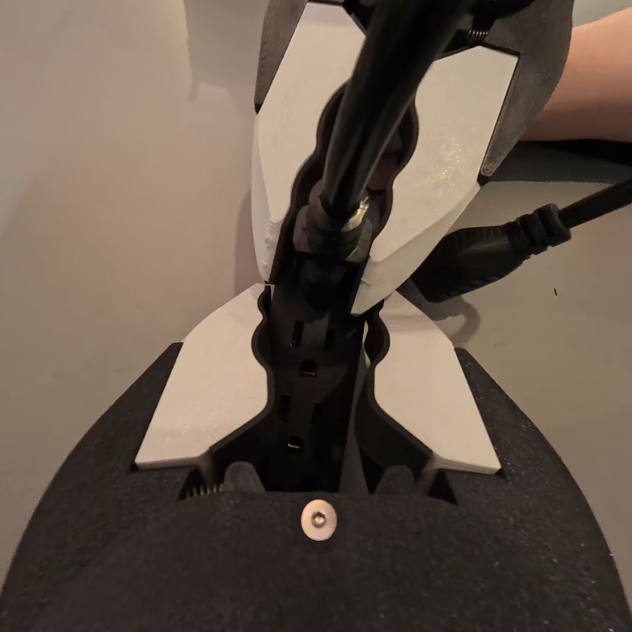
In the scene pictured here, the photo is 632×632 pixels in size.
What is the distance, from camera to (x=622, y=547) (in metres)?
0.15

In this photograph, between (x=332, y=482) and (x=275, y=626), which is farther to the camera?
(x=332, y=482)

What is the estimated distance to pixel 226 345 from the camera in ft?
0.30

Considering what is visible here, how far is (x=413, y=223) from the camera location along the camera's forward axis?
9.0 cm

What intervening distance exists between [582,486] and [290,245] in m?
0.19

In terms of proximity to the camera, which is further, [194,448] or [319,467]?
[319,467]

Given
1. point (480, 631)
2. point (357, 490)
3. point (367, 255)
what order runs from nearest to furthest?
point (480, 631)
point (367, 255)
point (357, 490)

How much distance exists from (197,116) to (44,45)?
0.11 metres

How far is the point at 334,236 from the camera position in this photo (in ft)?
0.27

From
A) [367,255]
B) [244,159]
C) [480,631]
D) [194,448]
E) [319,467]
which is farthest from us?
[244,159]

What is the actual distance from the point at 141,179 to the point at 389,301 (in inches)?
6.47

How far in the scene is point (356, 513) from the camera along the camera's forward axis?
0.168ft

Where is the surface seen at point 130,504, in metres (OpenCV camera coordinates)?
(-0.033, 0.033, 0.056)

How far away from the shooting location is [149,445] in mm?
65

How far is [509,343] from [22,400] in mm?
246

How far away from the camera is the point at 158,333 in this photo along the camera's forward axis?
0.504ft

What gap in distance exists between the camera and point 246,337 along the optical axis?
0.10 m

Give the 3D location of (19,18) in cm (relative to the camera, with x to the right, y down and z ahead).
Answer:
(-20.1, -20.2, 20.3)

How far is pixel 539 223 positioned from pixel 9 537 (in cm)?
23.9

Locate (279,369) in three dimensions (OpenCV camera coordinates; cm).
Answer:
(-1.4, 2.0, 11.8)

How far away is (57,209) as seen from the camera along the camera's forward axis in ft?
0.55

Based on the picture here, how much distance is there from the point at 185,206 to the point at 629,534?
290mm
